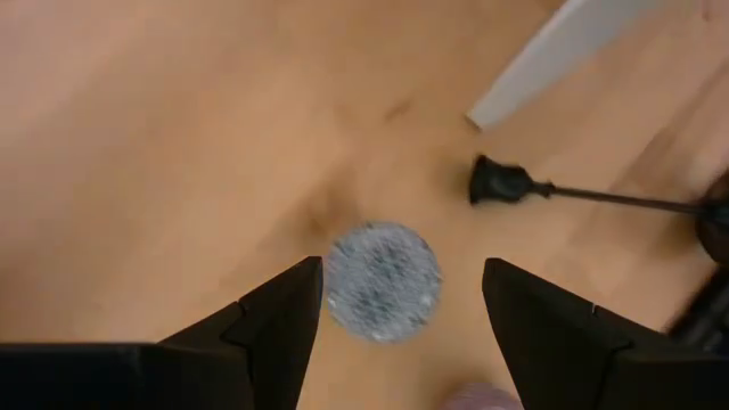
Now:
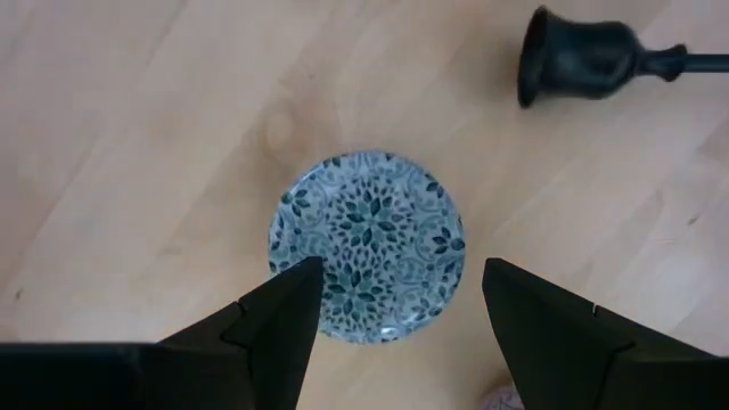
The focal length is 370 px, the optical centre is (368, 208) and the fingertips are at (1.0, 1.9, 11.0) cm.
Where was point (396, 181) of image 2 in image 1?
[402, 241]
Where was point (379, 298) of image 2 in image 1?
[390, 310]
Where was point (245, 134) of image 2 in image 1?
[295, 203]
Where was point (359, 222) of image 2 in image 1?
[381, 262]
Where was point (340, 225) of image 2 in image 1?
[370, 263]
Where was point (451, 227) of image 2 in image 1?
[434, 269]
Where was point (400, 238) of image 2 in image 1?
[405, 273]
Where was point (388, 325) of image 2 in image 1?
[393, 328]
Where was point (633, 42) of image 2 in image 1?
[527, 177]
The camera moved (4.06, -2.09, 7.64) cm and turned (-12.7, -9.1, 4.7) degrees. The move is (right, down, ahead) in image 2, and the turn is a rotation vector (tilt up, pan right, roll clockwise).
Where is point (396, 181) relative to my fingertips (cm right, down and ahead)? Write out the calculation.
Match in image 1: (402, 241)
Lens distortion: small
Without the rotation = (402, 241) rotated by (12.7, 9.1, -4.7) degrees = (462, 153)
Parallax in x = 462 - 396 = 66 px
Pixels from centre = 462 - 368 = 94 px
Depth = (focal length * move right - pixels from centre * move ahead) / parallax = (370 * 4.06 - 94 * 7.64) / 66 = (1502.2 - 718.16) / 66 = 784.04 / 66 = 11.9 cm
Right of the camera = (x - centre x) * depth / focal length = (396 - 368) * 11.9 / 370 = 0.9 cm
Down from the camera = (y - centre y) * depth / focal length = (181 - 208) * 11.9 / 370 = -0.9 cm
Offset = (right, down, depth) - fingertips = (0.9, -0.9, 11.9) - (1.0, 1.9, 11.0) = (-0.1, -2.8, 0.9) cm
Between the fingers? no
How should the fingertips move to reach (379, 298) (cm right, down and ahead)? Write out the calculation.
Match in image 1: (390, 310)
Lens distortion: small
Without the rotation = (390, 310) rotated by (12.7, 9.1, -4.7) degrees = (453, 222)
Parallax in y = 222 - 298 = -76 px
Pixels from centre = 222 - 208 = 14 px
Depth = (focal length * move down - pixels from centre * move ahead) / parallax = (370 * (-2.09) - 14 * 7.64) / (-76) = (-773.3 - 106.96) / (-76) = -880.26 / (-76) = 11.6 cm
Right of the camera = (x - centre x) * depth / focal length = (379 - 368) * 11.6 / 370 = 0.3 cm
Down from the camera = (y - centre y) * depth / focal length = (298 - 208) * 11.6 / 370 = 2.8 cm
Offset = (right, down, depth) - fingertips = (0.3, 2.8, 11.6) - (1.0, 1.9, 11.0) = (-0.7, 0.9, 0.6) cm
Between the fingers? maybe
